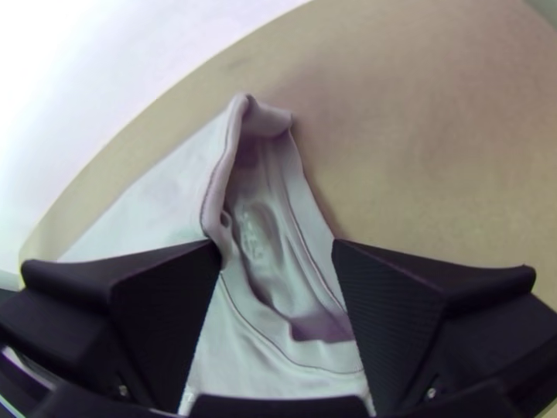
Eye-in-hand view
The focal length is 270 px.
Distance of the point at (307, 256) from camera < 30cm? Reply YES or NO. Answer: YES
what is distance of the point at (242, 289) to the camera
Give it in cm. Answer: about 17.8cm
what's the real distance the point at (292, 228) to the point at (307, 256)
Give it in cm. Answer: about 2.0cm
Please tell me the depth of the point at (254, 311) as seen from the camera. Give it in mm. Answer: about 173mm
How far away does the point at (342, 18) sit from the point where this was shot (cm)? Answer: about 20.0cm
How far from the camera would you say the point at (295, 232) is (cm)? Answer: about 15.9cm
